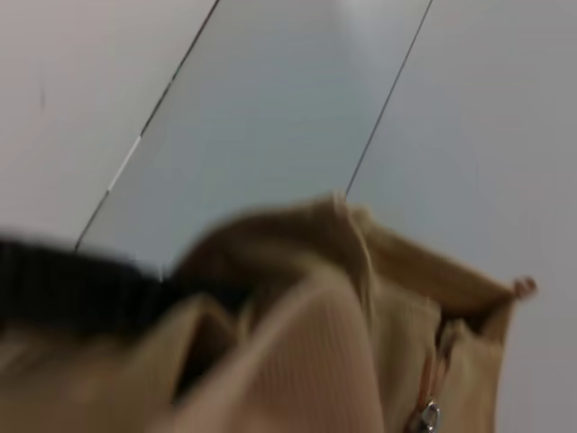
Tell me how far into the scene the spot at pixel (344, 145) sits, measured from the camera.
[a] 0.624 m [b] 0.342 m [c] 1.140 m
a
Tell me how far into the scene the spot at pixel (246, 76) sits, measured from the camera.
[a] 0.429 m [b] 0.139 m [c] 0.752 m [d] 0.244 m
c
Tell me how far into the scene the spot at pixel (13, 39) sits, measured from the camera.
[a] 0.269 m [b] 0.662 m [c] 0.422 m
b
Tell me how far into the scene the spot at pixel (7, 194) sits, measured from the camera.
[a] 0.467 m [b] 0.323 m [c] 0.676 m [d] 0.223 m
c
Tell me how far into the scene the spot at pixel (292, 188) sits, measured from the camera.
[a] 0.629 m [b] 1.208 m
a
